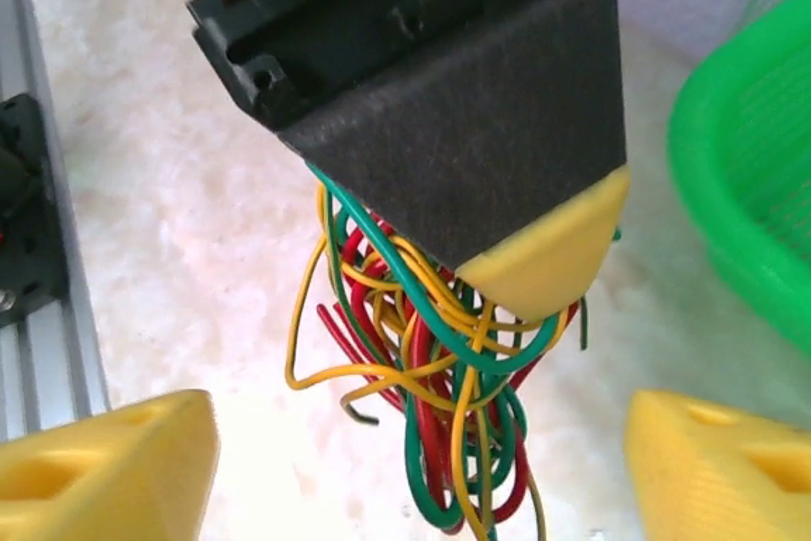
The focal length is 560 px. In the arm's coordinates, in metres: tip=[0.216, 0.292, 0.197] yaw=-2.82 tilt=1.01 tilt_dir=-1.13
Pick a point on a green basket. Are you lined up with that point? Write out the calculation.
Green basket: pixel (770, 121)
Spot straight below the gripper: (449, 445)
Error right in the picture: about 0.144 m
Error up in the picture: about 0.152 m
Picture right, in the arm's axes = (cos(yaw), sin(yaw)) = (cos(-2.82), sin(-2.82)) = (-0.949, -0.316)
Picture up, in the arm's axes = (-sin(yaw), cos(yaw)) = (0.316, -0.949)
Move = error right * picture right + error up * picture up = 0.144 * (-0.949, -0.316) + 0.152 * (0.316, -0.949) = (-0.089, -0.190) m
Target = tip + move = (0.216, 0.292) + (-0.089, -0.190) = (0.127, 0.102) m
Distance to move = sqrt((-0.089)^2 + (-0.190)^2) = 0.210 m
Lined up (within 0.02 m)? 0.210 >= 0.02, so no
